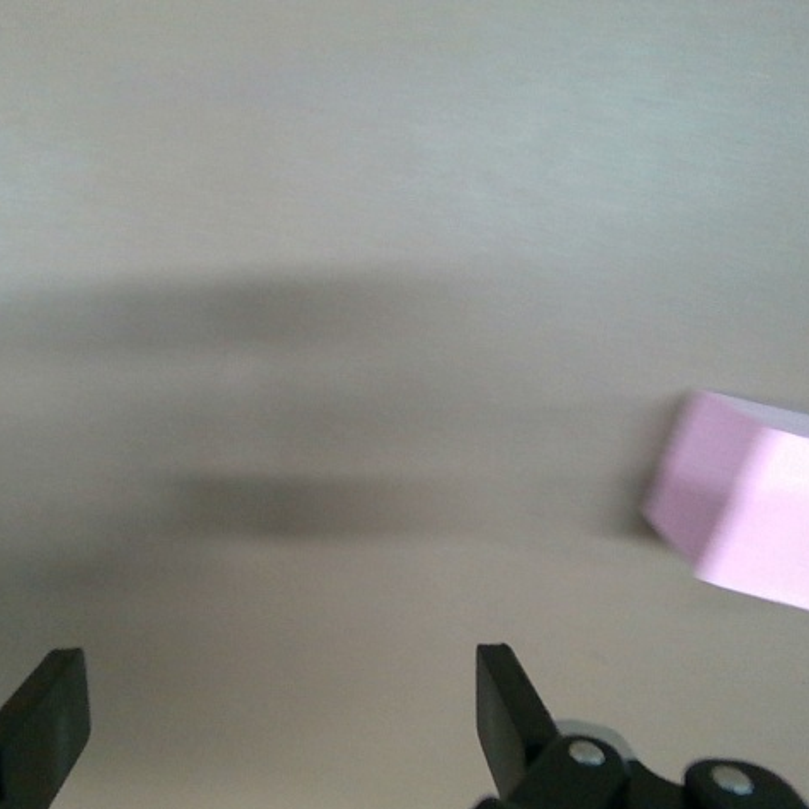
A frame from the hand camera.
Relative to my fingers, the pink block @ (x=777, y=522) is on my right.
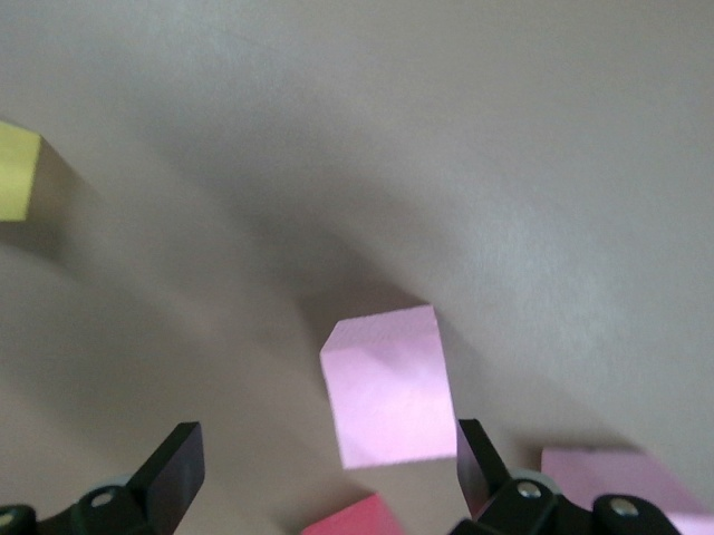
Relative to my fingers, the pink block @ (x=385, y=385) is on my right.
